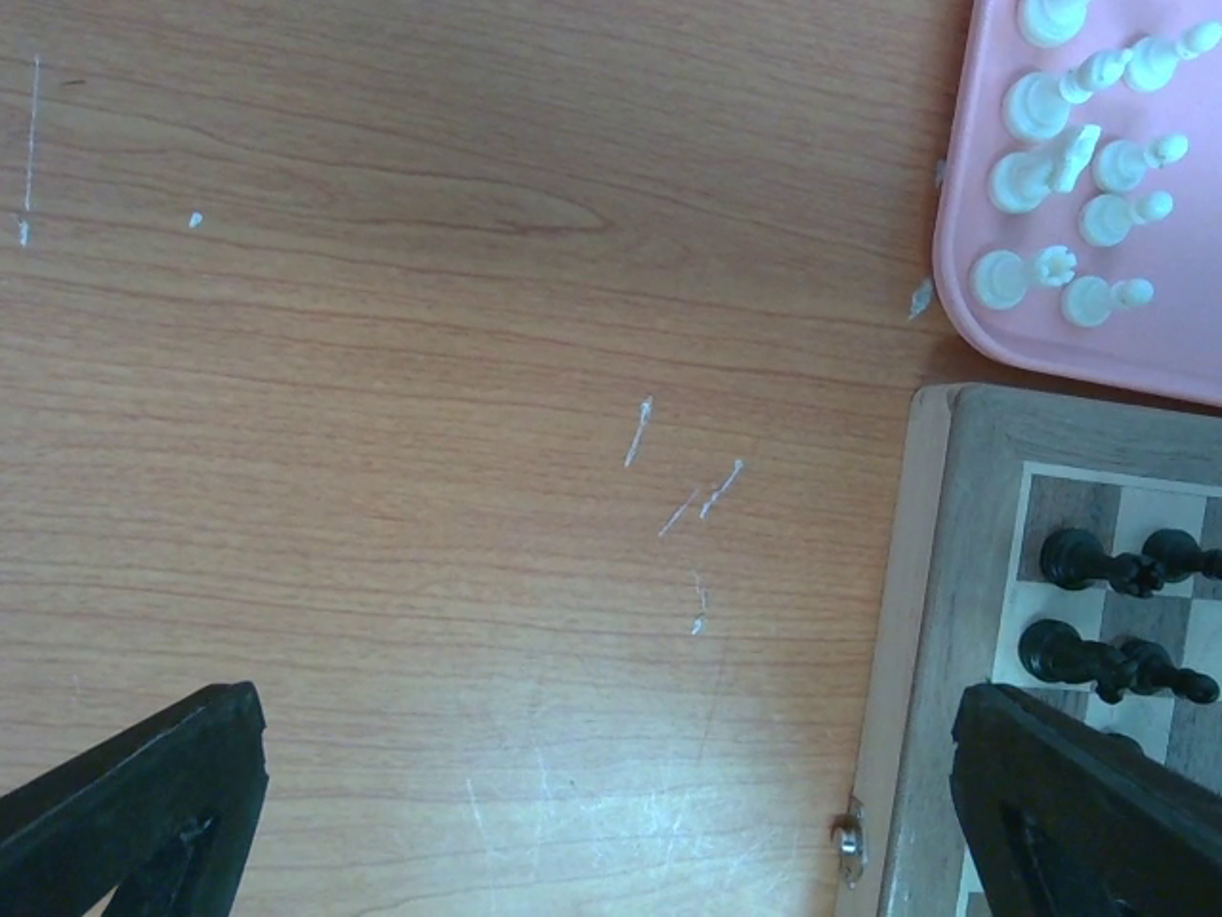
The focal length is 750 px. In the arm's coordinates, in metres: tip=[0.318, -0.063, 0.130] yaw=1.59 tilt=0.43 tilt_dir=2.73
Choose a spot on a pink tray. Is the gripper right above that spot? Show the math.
Pink tray: pixel (1159, 348)
Spot straight below the gripper: (530, 567)
Offset right in the picture ≈ 0.202 m
Offset up in the picture ≈ 0.065 m
Picture right, in the arm's axes = (cos(yaw), sin(yaw)) = (cos(1.59), sin(1.59)) = (-0.019, 1.000)
Picture up, in the arm's axes = (-sin(yaw), cos(yaw)) = (-1.000, -0.019)
Move = offset right × picture right + offset up × picture up = 0.202 × (-0.019, 1.000) + 0.065 × (-1.000, -0.019) = (-0.069, 0.201) m
Goal = tip + move = (0.318, -0.063) + (-0.069, 0.201) = (0.249, 0.138) m
Length of the move = √((-0.069)² + 0.201²) = 0.213 m
Lined up (within 0.02 m)? 0.213 ≥ 0.02, so no
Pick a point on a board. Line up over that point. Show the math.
Board: pixel (1007, 467)
Spot straight below the gripper: (530, 567)
Offset right in the picture ≈ 0.132 m
Offset up in the picture ≈ 0.028 m
Picture right, in the arm's axes = (cos(yaw), sin(yaw)) = (cos(1.59), sin(1.59)) = (-0.019, 1.000)
Picture up, in the arm's axes = (-sin(yaw), cos(yaw)) = (-1.000, -0.019)
Move = offset right × picture right + offset up × picture up = 0.132 × (-0.019, 1.000) + 0.028 × (-1.000, -0.019) = (-0.031, 0.131) m
Goal = tip + move = (0.318, -0.063) + (-0.031, 0.131) = (0.287, 0.068) m
Length of the move = √((-0.031)² + 0.131²) = 0.135 m
Lined up to begin with (within 0.02 m)? 0.135 ≥ 0.02, so no
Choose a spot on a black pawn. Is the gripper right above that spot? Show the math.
Black pawn: pixel (1075, 562)
Spot straight below the gripper: (530, 567)
Offset right in the picture ≈ 0.147 m
Offset up in the picture ≈ 0.002 m
Picture right, in the arm's axes = (cos(yaw), sin(yaw)) = (cos(1.59), sin(1.59)) = (-0.019, 1.000)
Picture up, in the arm's axes = (-sin(yaw), cos(yaw)) = (-1.000, -0.019)
Move = offset right × picture right + offset up × picture up = 0.147 × (-0.019, 1.000) + 0.002 × (-1.000, -0.019) = (-0.005, 0.147) m
Goal = tip + move = (0.318, -0.063) + (-0.005, 0.147) = (0.313, 0.084) m
Length of the move = √((-0.005)² + 0.147²) = 0.147 m
Lined up (within 0.02 m)? 0.147 ≥ 0.02, so no
